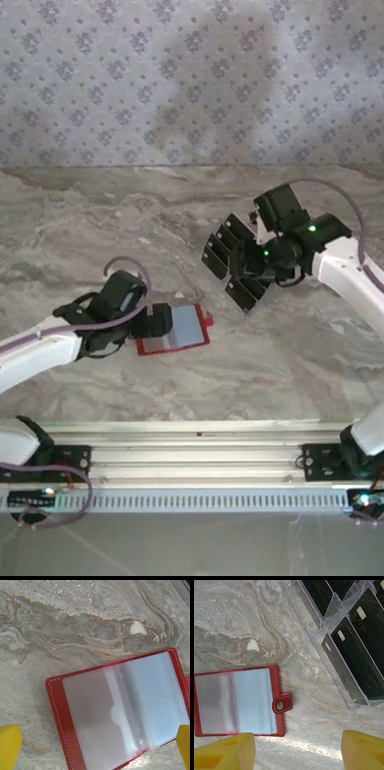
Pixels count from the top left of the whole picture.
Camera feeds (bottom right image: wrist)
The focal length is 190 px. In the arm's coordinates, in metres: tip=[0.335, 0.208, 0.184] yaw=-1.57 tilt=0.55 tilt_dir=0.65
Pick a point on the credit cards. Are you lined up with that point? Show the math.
Credit cards: pixel (369, 637)
Spot straight below the gripper: (342, 693)
Error right in the picture: about 0.034 m
Error up in the picture: about 0.061 m
Picture right, in the arm's axes = (cos(yaw), sin(yaw)) = (cos(-1.57), sin(-1.57)) = (0.001, -1.000)
Picture up, in the arm's axes = (-sin(yaw), cos(yaw)) = (1.000, 0.001)
Move = error right * picture right + error up * picture up = 0.034 * (0.001, -1.000) + 0.061 * (1.000, 0.001) = (0.061, -0.034) m
Target = tip + move = (0.335, 0.208) + (0.061, -0.034) = (0.396, 0.174) m
Length of the move = sqrt(0.061^2 + (-0.034)^2) = 0.070 m
Lined up (within 0.02 m)? 0.070 >= 0.02, so no
